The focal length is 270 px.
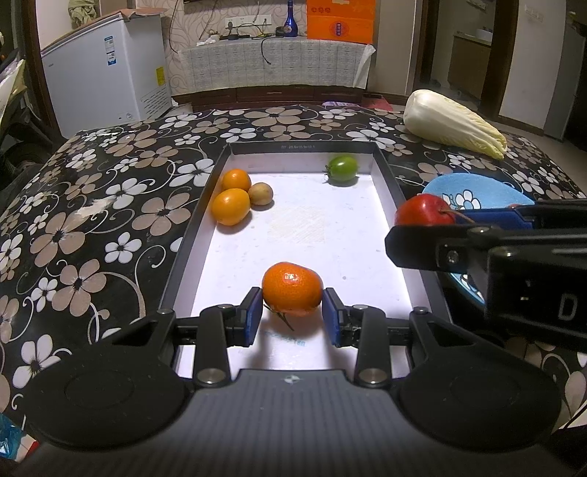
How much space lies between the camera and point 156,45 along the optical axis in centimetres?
146.6

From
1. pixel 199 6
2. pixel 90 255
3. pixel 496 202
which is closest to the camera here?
pixel 90 255

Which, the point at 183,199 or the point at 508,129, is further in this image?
the point at 508,129

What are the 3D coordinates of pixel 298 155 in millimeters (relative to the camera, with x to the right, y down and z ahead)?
(6, -87, 310)

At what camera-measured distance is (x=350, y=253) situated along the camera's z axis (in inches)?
9.09

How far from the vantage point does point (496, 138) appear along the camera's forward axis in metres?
0.36

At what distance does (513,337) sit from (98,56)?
2.07 meters

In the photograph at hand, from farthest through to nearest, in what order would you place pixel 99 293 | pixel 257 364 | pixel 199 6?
pixel 199 6 > pixel 99 293 > pixel 257 364

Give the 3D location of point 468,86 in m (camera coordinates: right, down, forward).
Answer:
(2.036, -1.673, 2.382)

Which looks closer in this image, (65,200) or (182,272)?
(182,272)

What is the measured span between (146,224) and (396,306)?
25.5 centimetres

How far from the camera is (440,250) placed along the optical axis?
90 millimetres

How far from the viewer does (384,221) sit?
0.26 metres

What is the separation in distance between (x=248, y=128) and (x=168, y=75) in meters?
1.95

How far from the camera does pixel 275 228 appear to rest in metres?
0.26

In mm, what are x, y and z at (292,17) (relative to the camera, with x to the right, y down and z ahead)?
(-4, -1459, 1461)

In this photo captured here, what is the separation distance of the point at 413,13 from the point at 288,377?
92.51 inches

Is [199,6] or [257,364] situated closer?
[257,364]

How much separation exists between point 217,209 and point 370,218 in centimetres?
14.6

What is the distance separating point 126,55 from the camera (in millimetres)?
1162

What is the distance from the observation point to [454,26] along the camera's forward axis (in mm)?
2209

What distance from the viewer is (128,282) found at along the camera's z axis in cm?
21.1
